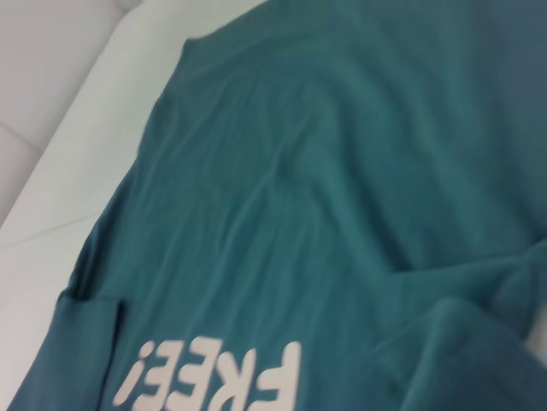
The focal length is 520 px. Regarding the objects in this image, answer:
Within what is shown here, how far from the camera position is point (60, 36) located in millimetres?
1054

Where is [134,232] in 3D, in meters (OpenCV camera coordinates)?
(-0.150, 0.026, 0.542)

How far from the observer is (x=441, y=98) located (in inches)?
14.45

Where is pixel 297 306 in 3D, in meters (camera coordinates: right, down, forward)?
(0.012, 0.065, 0.339)

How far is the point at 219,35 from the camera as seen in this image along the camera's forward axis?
0.712 m

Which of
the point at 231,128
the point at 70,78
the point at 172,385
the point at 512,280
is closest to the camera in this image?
the point at 512,280

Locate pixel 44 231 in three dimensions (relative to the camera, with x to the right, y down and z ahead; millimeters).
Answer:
(-324, 33, 726)

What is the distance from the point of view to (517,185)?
0.286 m

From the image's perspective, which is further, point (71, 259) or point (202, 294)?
point (71, 259)

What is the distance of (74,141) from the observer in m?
0.881

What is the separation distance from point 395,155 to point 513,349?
0.535ft

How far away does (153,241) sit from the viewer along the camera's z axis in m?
0.509

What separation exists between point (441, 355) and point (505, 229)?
7.6 cm

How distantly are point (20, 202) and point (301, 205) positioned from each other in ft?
2.158

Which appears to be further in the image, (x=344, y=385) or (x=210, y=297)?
(x=210, y=297)

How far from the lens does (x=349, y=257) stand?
13.11 inches

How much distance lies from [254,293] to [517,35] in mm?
254

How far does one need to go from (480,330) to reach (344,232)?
121 millimetres

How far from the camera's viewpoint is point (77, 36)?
108.7cm

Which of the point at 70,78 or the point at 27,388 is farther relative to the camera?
the point at 70,78

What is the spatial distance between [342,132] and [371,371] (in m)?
0.203

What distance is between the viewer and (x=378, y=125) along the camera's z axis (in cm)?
39.2

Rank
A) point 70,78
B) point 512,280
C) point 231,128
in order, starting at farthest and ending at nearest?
point 70,78, point 231,128, point 512,280
